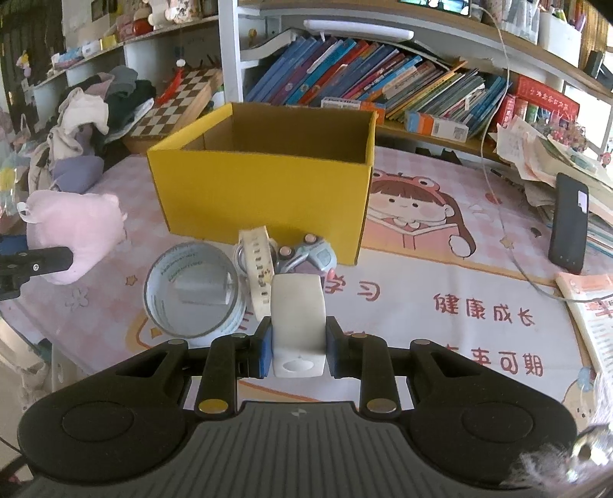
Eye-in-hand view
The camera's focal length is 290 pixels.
The camera is separated from the spot at pixel (71, 166) by 42.4 centimetres.
The distance from the camera to the spot at pixel (244, 194) is 27.3 centimetres.
The distance from the camera to the spot at pixel (409, 106) comes out to 56.2 centimetres.
The spot at pixel (177, 230) is at a depth of 33.7 centimetres.
The spot at pixel (214, 216) appears at a camera distance of 30.3 centimetres.
